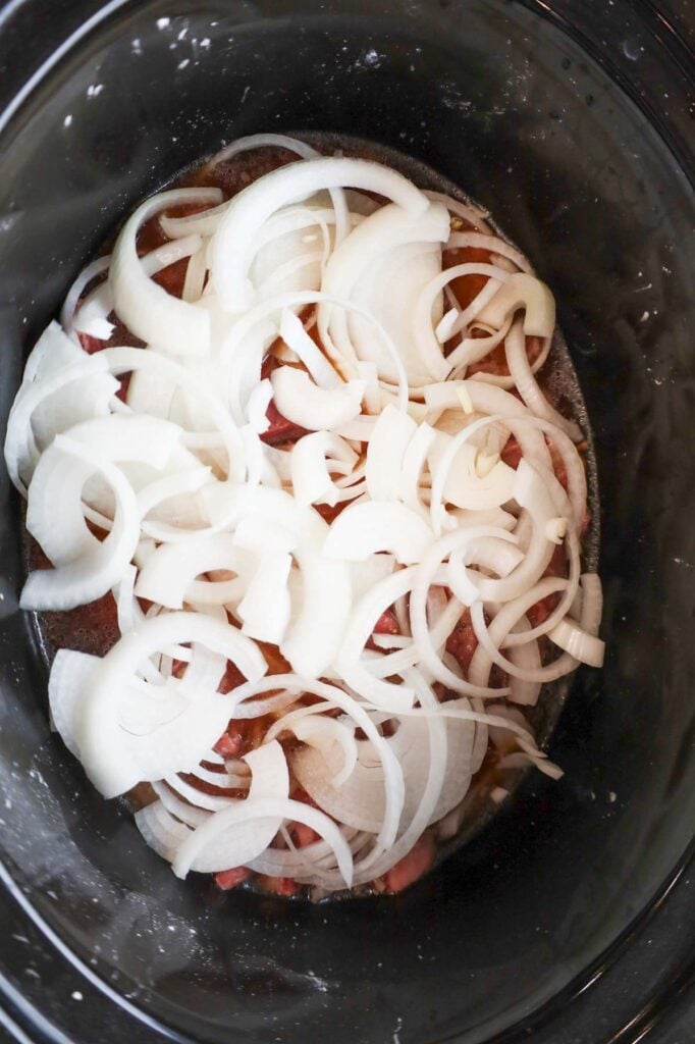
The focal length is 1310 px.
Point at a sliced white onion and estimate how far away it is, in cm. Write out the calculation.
Pixel: (286, 193)
Endpoints: (211, 258), (388, 168)
Size in the image = sqrt((388 - 211)^2 + (258 - 168)^2) = 199 px
Actual size ≈ 6.3 cm
Depth = focal length * actual size / size in the image = 1310 * 6.3 / 199 = 41.5 cm
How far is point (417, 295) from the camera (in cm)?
42.8
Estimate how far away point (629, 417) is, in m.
0.43
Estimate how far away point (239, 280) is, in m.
0.41
